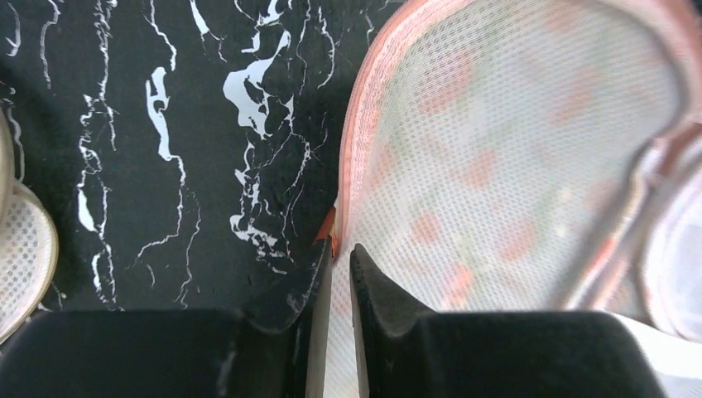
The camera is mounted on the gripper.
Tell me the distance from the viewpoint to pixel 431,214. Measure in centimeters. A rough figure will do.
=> 21
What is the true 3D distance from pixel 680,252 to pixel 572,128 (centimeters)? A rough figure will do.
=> 9
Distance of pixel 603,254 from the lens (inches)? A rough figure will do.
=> 8
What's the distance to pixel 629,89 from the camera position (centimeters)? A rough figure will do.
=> 17
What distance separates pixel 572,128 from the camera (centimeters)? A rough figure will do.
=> 19
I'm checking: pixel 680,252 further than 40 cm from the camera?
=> nope
